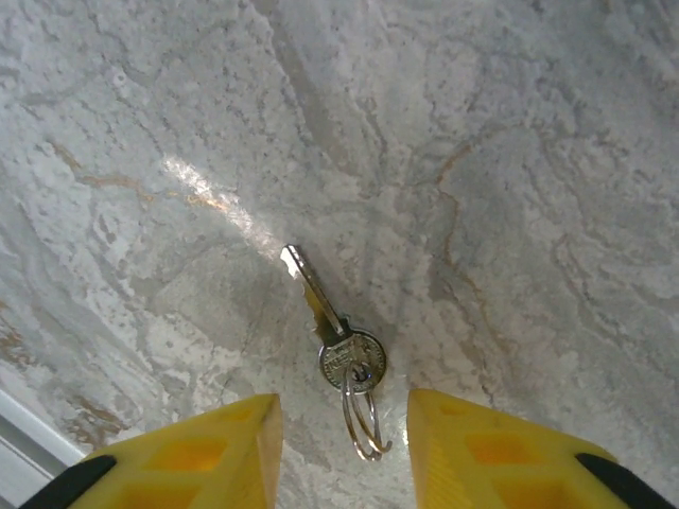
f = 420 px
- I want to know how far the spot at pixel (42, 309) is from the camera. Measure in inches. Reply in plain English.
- Roughly 4.4 inches from the viewpoint.
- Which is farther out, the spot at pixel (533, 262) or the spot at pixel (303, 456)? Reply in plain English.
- The spot at pixel (303, 456) is further away.
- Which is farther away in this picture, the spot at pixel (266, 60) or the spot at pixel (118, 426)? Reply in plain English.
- The spot at pixel (118, 426) is more distant.
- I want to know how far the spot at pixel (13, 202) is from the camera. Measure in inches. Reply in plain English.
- Looks like 4.1 inches.
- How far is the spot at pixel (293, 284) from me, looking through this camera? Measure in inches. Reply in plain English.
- That's 3.9 inches.
